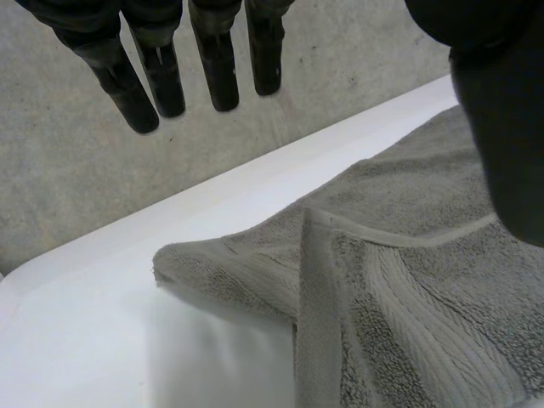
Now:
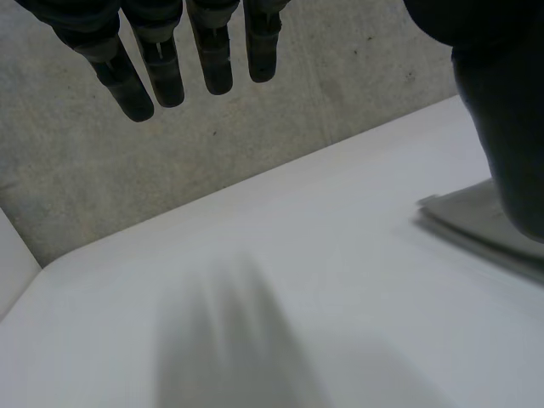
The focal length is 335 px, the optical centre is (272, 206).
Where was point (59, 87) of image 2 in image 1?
[11, 99]
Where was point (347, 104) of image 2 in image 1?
[295, 109]
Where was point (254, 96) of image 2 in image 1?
[207, 103]
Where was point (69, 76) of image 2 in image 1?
[21, 89]
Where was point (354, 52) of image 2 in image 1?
[300, 60]
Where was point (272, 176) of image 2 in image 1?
[227, 178]
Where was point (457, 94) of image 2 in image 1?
[396, 97]
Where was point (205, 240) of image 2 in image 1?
[162, 243]
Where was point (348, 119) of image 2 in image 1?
[297, 122]
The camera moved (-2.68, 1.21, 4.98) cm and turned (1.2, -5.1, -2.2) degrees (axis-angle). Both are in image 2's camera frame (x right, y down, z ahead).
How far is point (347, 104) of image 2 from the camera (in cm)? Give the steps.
In image 1: (295, 109)
Lens distortion: small
With the camera's turn undone = (295, 109) rotated by (-1.2, 5.1, 2.2) degrees = (329, 117)
Parallax in x = 329 − 347 = -18 px
Pixels from centre = 329 − 272 = 57 px
Depth = (focal length × move right − pixels from centre × move ahead) ÷ parallax = (335 × (-2.68) − 57 × 4.98) ÷ (-18) = (-897.8 − 283.86) ÷ (-18) = -1181.66 ÷ (-18) = 65.6 cm
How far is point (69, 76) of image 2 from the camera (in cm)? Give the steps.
In image 1: (21, 89)
Lens distortion: small
With the camera's turn undone = (21, 89) rotated by (-1.2, 5.1, 2.2) degrees = (70, 95)
Parallax in y = 95 − 76 = 19 px
Pixels from centre = 95 − 206 = -111 px
Depth = (focal length × move down − pixels from centre × move ahead) ÷ parallax = (335 × 1.21 − (-111) × 4.98) ÷ 19 = (405.35 − (-552.78)) ÷ 19 = 958.13 ÷ 19 = 50.4 cm
